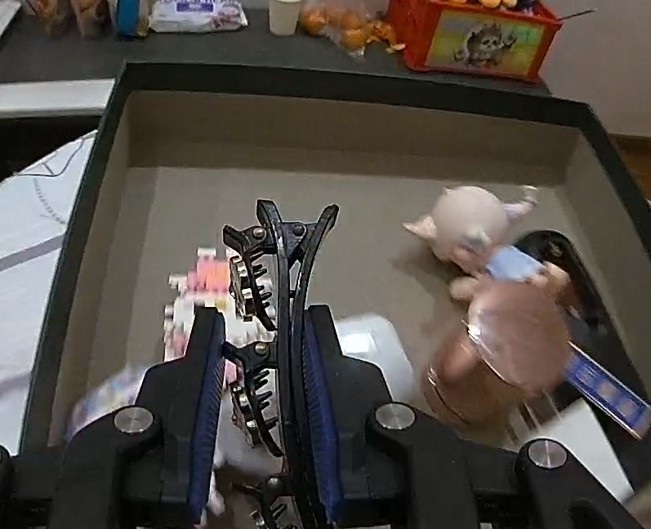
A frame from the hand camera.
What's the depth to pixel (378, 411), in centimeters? ~8.6 centimetres
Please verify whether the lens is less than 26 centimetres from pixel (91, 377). Yep
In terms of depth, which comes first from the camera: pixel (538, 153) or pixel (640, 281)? Pixel (640, 281)
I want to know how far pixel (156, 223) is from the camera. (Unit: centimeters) ~24.1 centimetres
